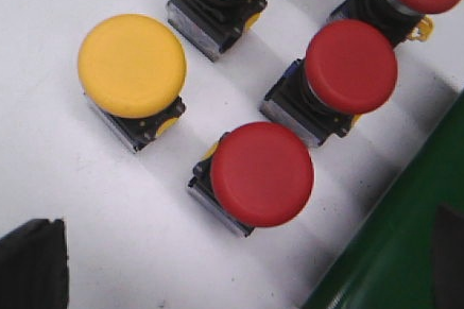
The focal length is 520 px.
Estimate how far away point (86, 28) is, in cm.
26.4
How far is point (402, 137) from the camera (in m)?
0.283
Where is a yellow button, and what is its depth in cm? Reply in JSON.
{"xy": [132, 58], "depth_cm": 18.7}
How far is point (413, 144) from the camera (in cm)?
28.3
